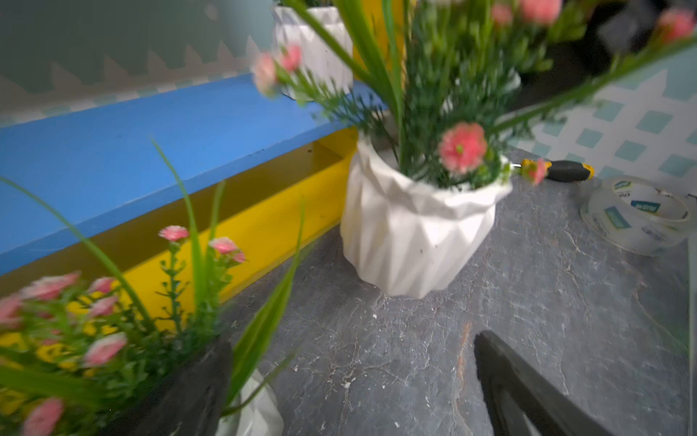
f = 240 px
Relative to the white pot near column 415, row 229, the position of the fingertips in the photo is lower.
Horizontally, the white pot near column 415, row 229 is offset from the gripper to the right.
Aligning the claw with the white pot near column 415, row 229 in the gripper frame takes 3 centimeters right and 3 centimeters up.
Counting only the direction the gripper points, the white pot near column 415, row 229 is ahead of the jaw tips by 4 centimeters.
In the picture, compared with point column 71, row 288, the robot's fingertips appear lower.
